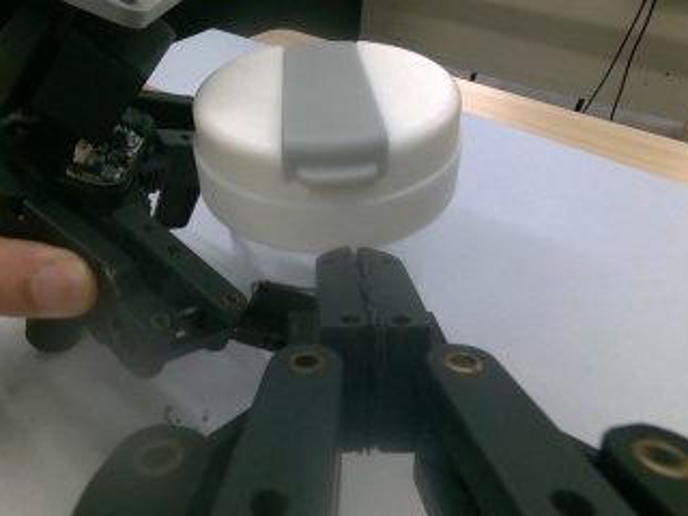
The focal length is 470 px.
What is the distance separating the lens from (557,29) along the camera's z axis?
1255mm

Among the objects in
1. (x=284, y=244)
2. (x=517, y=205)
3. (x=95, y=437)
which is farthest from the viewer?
(x=517, y=205)

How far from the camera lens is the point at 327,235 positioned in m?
0.105

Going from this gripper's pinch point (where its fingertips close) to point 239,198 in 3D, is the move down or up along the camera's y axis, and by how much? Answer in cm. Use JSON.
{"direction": "up", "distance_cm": 2.2}

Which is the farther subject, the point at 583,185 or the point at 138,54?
the point at 583,185

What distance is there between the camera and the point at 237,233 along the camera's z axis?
12.9 centimetres

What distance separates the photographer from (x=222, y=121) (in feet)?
0.396

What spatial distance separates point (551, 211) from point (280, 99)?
206mm

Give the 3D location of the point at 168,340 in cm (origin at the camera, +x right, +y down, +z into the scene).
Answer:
(-4.3, 2.0, 11.2)

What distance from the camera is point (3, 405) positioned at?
18.5cm

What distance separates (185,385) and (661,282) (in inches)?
9.11

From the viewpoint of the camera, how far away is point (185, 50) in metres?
0.475

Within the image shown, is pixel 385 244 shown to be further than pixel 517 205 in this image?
No

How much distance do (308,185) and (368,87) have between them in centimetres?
4.0

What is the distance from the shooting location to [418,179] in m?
0.123

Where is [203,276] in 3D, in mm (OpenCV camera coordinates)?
(-39, 5, 127)

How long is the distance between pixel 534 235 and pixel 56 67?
0.776ft

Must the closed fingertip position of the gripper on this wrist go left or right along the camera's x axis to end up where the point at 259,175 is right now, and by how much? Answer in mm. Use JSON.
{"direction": "left", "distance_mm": 23}

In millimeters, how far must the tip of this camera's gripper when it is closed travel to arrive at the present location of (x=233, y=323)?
37

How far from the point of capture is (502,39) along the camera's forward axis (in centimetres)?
134.8

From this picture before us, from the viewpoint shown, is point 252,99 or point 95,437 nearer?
point 252,99

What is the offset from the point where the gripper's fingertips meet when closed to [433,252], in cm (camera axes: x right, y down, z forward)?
(4.6, -0.9, 14.1)

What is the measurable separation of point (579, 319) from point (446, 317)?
6.1cm

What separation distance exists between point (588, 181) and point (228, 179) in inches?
10.16

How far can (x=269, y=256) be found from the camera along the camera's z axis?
0.120 meters

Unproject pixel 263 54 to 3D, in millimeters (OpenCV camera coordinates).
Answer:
(-27, -67, 152)

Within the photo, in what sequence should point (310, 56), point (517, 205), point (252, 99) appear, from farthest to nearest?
point (517, 205) > point (310, 56) > point (252, 99)
